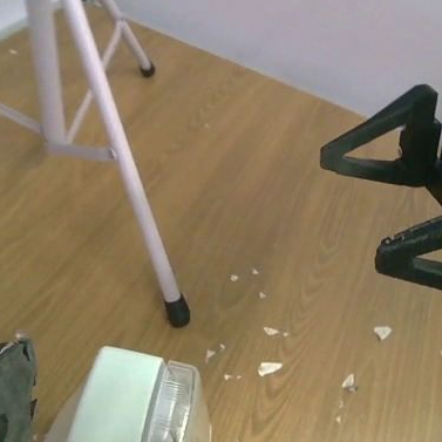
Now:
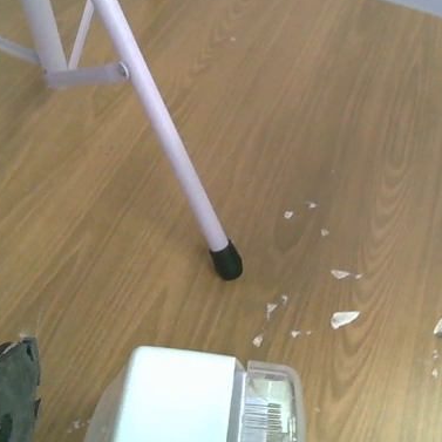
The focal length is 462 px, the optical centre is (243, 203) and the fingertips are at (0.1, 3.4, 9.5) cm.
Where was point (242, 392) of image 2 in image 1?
[162, 378]
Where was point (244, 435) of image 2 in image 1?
[160, 402]
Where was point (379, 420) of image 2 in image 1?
out of view
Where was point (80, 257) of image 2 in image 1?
[55, 297]
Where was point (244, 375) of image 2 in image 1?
[165, 368]
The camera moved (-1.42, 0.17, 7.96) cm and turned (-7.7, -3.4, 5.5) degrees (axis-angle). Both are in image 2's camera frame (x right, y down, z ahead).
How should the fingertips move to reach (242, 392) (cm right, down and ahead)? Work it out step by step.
Match in image 1: (162, 378)
Lens distortion: small
With the camera's turn undone = (162, 378) rotated by (7.7, 3.4, -5.5) degrees = (206, 314)
Parallax in y = 314 - 392 = -78 px
Pixels from centre = 314 - 203 = 111 px
Depth = (focal length × move down - pixels from centre × move ahead) / parallax = (462 × 0.17 - 111 × 7.96) / (-78) = (78.54 - 883.56) / (-78) = -805.02 / (-78) = 10.3 cm
Right of the camera = (x - centre x) × depth / focal length = (242 - 243) × 10.3 / 462 = 0.0 cm
Down from the camera = (y - centre y) × depth / focal length = (392 - 203) × 10.3 / 462 = 4.2 cm
Offset = (right, down, depth) - fingertips = (0.0, 4.2, 10.3) - (0.1, 3.4, 9.5) = (-0.1, 0.8, 0.8) cm
Would the fingertips close on that exact spot? maybe
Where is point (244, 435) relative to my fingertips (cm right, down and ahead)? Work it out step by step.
Match in image 1: (160, 402)
Lens distortion: small
With the camera's turn undone = (160, 402) rotated by (7.7, 3.4, -5.5) degrees = (207, 336)
Parallax in y = 336 - 435 = -99 px
Pixels from centre = 336 - 203 = 133 px
Depth = (focal length × move down - pixels from centre × move ahead) / parallax = (462 × 0.17 - 133 × 7.96) / (-99) = (78.54 - 1058.68) / (-99) = -980.14 / (-99) = 9.9 cm
Right of the camera = (x - centre x) × depth / focal length = (244 - 243) × 9.9 / 462 = 0.0 cm
Down from the camera = (y - centre y) × depth / focal length = (435 - 203) × 9.9 / 462 = 5.0 cm
Offset = (right, down, depth) - fingertips = (0.0, 5.0, 9.9) - (0.1, 3.4, 9.5) = (-0.1, 1.6, 0.4) cm
Would the fingertips close on that exact spot? maybe
